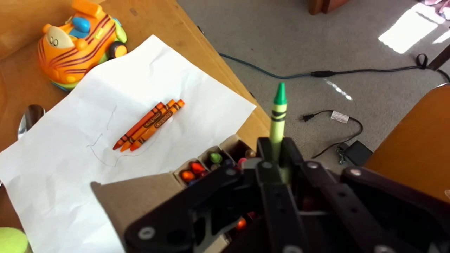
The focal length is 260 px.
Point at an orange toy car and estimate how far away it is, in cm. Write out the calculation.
Location: (77, 45)
Endpoints: (40, 65), (113, 18)
Size in the image = √((113 - 40)² + (65 - 18)²) = 87 px
Actual size ≈ 11.3 cm
Depth = focal length · actual size / size in the image = 260 · 11.3 / 87 = 33.8 cm
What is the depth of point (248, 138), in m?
0.311
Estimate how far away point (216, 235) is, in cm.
11.2
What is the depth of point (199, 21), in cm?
136.5
